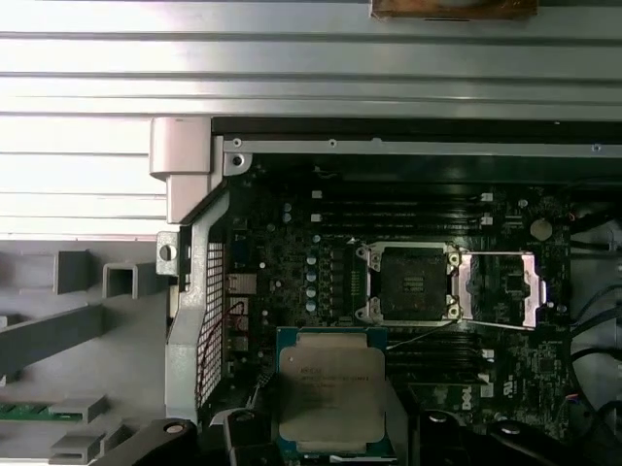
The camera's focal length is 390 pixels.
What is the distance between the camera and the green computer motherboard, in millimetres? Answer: 347 millimeters
